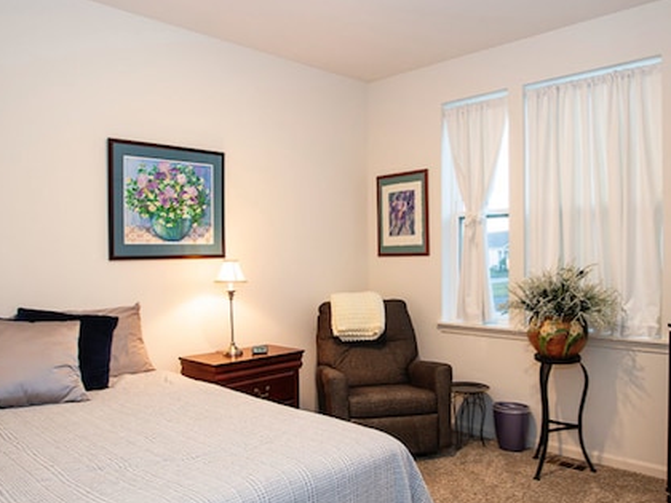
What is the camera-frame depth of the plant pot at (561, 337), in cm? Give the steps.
Edge pixels: (526, 335), (588, 336)
True size across the line of sight ≈ 35.5 cm
Size in the image = √((588 − 526)² + (336 − 335)²) = 62 px
Focal length ≈ 600 px
Depth = focal length × true size ÷ size in the image = 600 × 35.5 ÷ 62 = 343.5 cm
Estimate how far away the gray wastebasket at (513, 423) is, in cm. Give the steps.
Edge pixels: (511, 401), (511, 452)
True size across the line of sight ≈ 33.1 cm
Size in the image = 452 − 401 = 51 px
Depth = focal length × true size ÷ size in the image = 600 × 33.1 ÷ 51 = 389.4 cm
